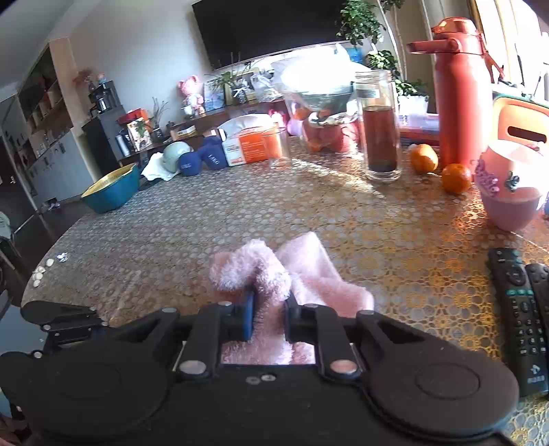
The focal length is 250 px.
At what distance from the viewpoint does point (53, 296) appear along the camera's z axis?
354mm

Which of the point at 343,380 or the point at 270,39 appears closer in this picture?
the point at 343,380

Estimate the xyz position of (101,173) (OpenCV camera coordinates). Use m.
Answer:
(-2.104, -0.755, 2.643)

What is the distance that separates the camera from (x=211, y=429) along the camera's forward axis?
37 millimetres

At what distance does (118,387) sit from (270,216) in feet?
1.112

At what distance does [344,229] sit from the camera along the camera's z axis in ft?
1.013

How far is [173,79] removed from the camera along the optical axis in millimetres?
1945

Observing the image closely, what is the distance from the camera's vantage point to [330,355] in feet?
0.202

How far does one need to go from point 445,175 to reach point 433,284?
199mm

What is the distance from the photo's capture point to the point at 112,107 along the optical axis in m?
2.167

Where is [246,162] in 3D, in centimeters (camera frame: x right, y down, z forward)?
(-5.2, -16.6, 58.0)

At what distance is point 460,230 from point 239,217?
31.7 cm

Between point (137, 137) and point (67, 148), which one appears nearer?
point (137, 137)

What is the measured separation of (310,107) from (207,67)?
1863mm

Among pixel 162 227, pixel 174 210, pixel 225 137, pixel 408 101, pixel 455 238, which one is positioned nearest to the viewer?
pixel 455 238

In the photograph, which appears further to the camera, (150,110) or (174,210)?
(150,110)

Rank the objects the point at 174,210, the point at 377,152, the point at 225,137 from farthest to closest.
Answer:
the point at 225,137 → the point at 174,210 → the point at 377,152

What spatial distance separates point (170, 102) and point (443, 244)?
8.296 ft

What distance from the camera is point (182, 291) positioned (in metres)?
0.289

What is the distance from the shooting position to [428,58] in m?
1.135

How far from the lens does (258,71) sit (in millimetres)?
1686

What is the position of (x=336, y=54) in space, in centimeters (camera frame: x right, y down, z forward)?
(46.3, -122.8, 138.9)

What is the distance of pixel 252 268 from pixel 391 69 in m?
1.812
